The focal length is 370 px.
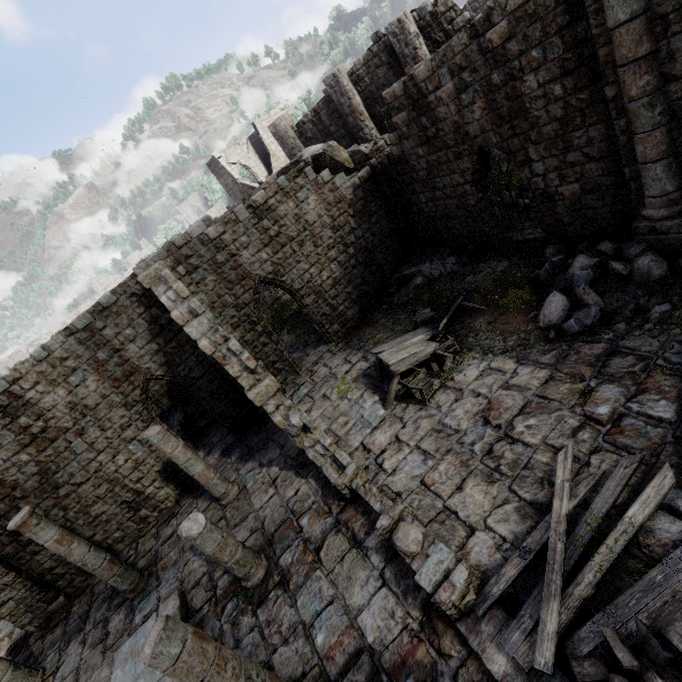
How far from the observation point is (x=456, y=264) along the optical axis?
1373 cm

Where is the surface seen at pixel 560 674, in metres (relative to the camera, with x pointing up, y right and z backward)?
(-4.18, 2.75, -4.60)

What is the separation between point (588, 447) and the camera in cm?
663

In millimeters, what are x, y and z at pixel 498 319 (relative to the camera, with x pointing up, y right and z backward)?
(629, 4632, -10741)

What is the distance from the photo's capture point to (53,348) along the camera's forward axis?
38.2ft

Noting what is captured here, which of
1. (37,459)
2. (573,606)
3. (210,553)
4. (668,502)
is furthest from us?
(37,459)

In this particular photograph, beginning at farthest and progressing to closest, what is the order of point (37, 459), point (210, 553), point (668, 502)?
point (37, 459)
point (210, 553)
point (668, 502)

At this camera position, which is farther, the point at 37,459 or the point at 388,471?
the point at 37,459

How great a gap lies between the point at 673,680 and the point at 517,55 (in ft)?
36.9

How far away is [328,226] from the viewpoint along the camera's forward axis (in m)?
14.9

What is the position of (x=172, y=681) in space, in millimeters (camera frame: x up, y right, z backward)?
(-6869, -3398, -7576)

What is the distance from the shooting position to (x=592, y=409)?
280 inches

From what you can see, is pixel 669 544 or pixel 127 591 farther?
pixel 127 591

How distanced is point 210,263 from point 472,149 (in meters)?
9.39

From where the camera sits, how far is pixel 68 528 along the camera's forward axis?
495 inches

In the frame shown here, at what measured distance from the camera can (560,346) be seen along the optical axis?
8.78 m

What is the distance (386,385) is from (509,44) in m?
9.05

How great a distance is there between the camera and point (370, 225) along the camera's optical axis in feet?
51.4

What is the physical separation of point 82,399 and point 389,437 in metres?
10.0

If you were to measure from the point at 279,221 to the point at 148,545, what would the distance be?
12.3 meters

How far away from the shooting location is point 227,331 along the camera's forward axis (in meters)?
13.5

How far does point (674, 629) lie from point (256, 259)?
531 inches

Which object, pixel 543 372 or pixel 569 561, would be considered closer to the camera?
pixel 569 561
